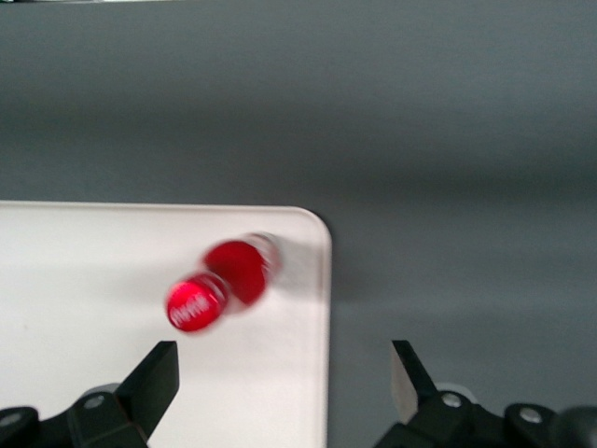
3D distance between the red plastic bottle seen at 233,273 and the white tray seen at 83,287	0.215 m
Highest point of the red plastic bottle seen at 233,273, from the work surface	0.149 m
